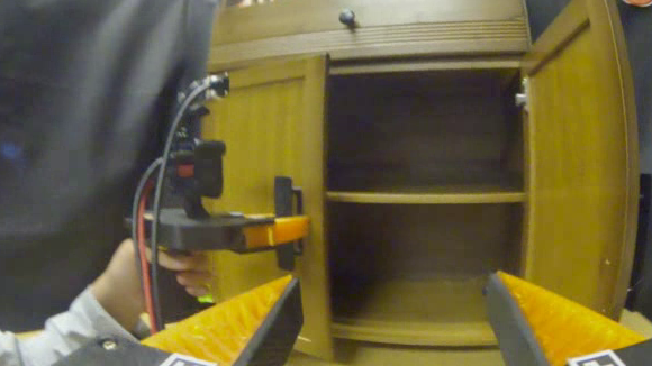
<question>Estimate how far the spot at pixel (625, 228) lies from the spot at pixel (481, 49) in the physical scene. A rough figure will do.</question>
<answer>15 in</answer>
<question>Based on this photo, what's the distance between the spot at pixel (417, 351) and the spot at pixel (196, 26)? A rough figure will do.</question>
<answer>50 in</answer>
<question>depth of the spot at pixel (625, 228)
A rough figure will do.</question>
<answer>7 in</answer>
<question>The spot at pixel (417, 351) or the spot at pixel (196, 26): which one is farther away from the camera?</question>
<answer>The spot at pixel (196, 26)</answer>
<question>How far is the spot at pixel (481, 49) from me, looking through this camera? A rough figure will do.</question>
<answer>18 in</answer>
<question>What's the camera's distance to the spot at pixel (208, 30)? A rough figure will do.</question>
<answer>43 in</answer>
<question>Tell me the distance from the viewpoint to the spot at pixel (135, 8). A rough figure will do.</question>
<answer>39 in</answer>
